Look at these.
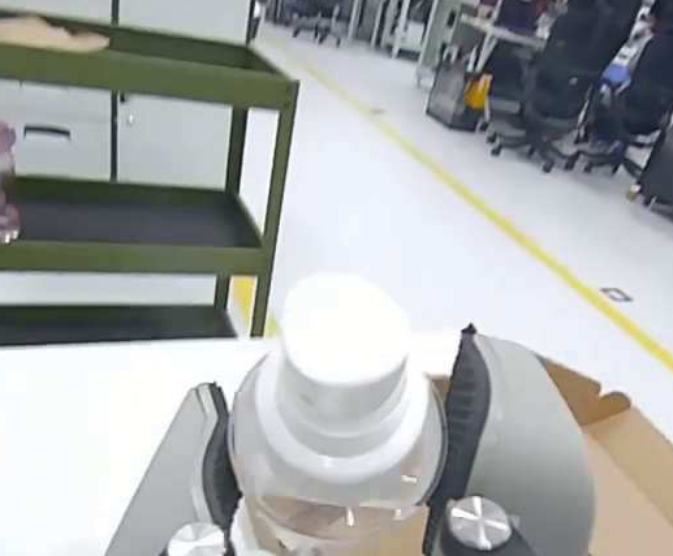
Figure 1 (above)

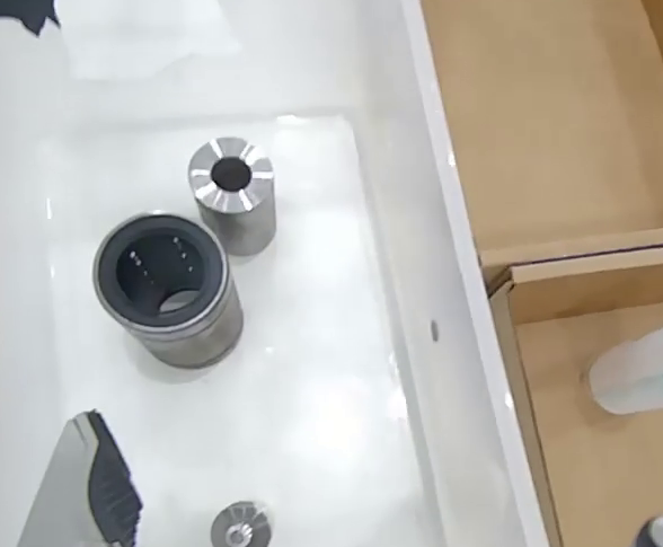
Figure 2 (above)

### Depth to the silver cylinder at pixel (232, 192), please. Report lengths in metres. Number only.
0.26

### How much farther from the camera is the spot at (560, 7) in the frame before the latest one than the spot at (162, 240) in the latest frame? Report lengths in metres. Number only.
4.06

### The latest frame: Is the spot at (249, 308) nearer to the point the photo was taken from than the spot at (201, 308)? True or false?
False.

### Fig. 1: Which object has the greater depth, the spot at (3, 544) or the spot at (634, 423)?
spot at (634, 423)

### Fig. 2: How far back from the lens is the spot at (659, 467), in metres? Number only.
0.27

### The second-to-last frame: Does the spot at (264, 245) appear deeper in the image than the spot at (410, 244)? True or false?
False.

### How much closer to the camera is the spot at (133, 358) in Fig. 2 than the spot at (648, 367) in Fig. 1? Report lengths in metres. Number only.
1.71

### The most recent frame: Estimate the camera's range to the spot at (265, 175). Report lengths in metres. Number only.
0.27

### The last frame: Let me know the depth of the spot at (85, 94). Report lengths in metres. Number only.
0.30

